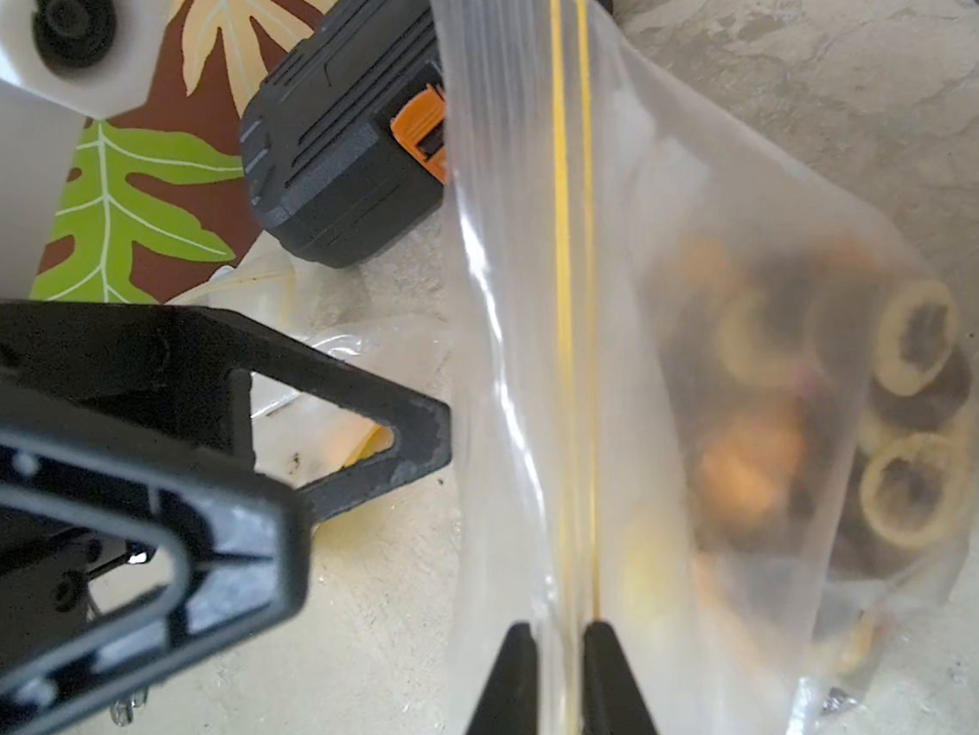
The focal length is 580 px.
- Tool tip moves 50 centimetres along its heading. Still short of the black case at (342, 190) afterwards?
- no
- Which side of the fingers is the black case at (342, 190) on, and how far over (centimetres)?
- left by 12.2 centimetres
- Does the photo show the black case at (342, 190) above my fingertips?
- yes
